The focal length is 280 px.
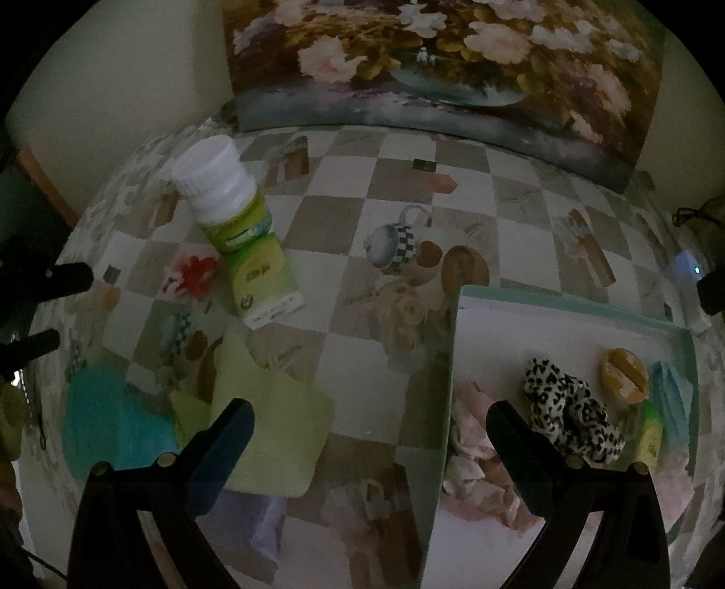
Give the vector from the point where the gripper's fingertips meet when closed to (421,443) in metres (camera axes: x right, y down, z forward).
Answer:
(0.034, 0.044, 0.036)

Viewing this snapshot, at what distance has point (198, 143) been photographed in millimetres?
149

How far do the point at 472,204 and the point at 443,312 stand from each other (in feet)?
0.393

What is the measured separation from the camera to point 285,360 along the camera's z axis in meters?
0.191

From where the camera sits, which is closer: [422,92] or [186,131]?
[422,92]

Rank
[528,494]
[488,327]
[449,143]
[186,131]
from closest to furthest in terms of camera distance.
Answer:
[528,494] < [488,327] < [449,143] < [186,131]

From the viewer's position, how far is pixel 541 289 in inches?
7.87

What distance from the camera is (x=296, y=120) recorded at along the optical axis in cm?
30.9

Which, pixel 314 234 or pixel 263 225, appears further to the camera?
pixel 314 234

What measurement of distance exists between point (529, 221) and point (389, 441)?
233mm

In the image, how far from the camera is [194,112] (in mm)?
365

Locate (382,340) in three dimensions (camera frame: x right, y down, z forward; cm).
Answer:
(1.0, 1.5, 19.3)

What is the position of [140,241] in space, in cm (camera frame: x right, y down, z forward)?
(-27.5, -9.5, 24.6)

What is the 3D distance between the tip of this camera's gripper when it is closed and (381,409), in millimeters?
52

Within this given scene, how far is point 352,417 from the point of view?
17.4 centimetres

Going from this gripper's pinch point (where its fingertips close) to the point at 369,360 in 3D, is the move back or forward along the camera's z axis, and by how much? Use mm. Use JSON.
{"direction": "forward", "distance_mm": 59}

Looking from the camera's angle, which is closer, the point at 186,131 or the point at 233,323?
the point at 233,323

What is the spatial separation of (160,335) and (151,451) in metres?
0.133

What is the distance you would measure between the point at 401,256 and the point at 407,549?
8.60 inches

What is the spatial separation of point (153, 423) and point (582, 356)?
0.984 ft

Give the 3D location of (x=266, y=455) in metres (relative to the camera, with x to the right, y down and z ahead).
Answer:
(-0.059, 0.079, 0.141)

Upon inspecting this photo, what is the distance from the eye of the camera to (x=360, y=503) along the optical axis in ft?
0.497

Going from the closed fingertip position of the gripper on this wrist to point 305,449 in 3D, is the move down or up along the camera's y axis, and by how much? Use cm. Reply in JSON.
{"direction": "down", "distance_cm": 4.6}

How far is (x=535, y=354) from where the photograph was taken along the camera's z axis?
0.177 metres

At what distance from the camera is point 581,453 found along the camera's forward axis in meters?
0.113

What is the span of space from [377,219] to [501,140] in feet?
0.721

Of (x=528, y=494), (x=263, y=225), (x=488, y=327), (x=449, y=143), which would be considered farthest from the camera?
(x=449, y=143)
